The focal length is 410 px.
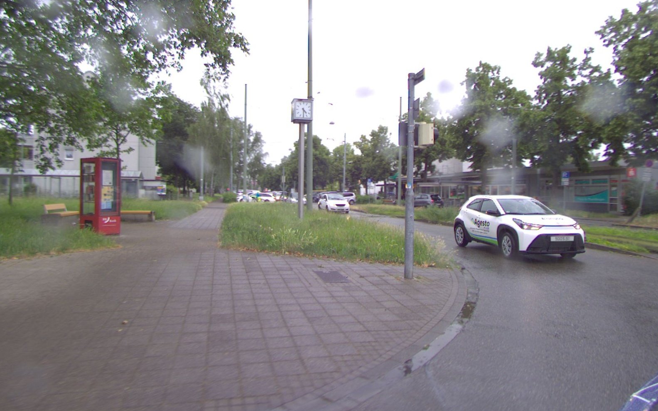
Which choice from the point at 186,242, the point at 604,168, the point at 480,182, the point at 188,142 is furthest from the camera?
the point at 188,142

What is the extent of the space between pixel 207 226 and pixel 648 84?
22466 millimetres

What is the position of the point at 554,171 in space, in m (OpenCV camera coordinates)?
(16.80, -2.44, 31.29)

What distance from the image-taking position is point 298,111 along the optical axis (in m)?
15.7

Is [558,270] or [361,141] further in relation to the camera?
[361,141]

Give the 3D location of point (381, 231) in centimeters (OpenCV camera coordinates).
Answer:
(155, 73, 1243)

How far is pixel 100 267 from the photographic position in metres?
7.52

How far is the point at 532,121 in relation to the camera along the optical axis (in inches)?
1104

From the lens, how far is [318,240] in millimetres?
10162

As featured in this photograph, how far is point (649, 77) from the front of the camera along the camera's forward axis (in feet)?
75.2

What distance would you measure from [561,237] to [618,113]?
17.3 m

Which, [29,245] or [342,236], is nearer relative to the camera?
[29,245]

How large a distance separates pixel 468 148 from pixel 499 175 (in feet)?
30.7

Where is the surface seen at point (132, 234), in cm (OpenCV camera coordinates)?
(-595, 85, 1230)

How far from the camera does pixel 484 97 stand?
3745 cm

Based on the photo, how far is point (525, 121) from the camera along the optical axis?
29.0 m

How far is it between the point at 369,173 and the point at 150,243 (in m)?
52.7

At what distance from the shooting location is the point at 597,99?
23441mm

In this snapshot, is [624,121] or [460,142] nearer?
[624,121]

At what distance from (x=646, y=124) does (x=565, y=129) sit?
7379mm

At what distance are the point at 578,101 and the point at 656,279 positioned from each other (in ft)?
79.0

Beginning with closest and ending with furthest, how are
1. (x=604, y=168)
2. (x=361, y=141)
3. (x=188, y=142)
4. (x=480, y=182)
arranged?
(x=604, y=168) → (x=480, y=182) → (x=188, y=142) → (x=361, y=141)

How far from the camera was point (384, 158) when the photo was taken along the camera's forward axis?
59289mm
